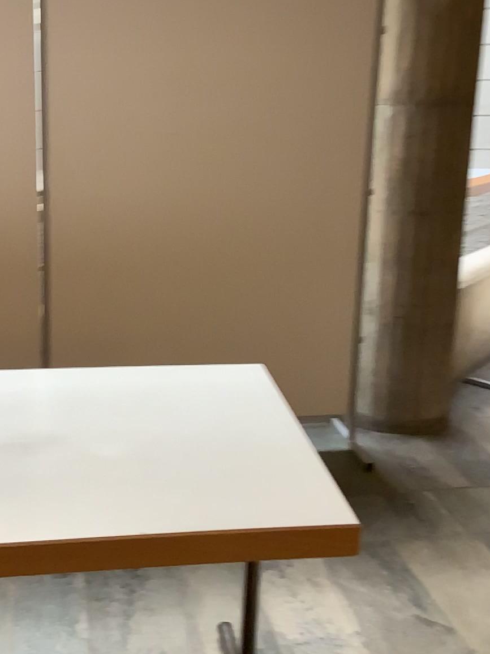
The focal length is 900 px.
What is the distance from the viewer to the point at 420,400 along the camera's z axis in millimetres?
3881

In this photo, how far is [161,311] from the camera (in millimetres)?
3400

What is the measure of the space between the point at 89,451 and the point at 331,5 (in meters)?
2.01

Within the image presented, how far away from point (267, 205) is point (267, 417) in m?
1.38

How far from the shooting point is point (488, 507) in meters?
3.30

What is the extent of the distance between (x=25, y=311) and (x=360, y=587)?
1494 millimetres

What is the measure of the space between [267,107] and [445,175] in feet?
2.67

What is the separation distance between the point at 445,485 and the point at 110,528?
2.05 m

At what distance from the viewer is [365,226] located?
3.57 metres

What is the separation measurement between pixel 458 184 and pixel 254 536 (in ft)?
7.60

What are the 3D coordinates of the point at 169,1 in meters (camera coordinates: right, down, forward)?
(-0.26, -1.13, 3.05)

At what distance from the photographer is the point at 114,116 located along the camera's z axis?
3133 millimetres

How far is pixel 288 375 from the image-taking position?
11.8 ft

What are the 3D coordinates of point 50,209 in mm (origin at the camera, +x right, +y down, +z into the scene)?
(-695, -418, 3184)

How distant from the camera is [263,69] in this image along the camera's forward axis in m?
3.20

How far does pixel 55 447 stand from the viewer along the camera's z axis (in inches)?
75.8

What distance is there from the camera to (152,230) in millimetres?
3298

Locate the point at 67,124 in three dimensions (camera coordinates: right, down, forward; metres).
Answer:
(-0.62, -0.71, 3.11)
